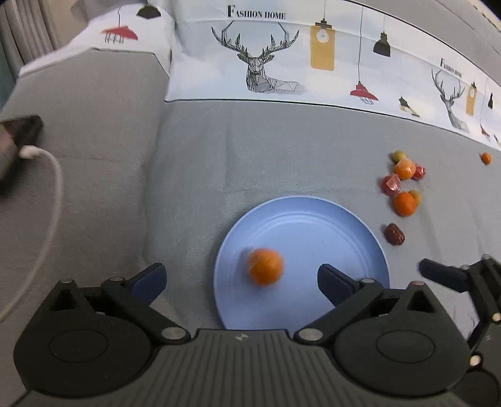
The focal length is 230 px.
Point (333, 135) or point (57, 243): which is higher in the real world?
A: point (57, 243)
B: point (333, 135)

A

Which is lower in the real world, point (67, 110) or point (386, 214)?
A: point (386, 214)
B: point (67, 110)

A

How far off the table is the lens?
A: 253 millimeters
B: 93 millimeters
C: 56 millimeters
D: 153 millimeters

A

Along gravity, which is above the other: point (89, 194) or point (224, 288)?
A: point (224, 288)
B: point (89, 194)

B

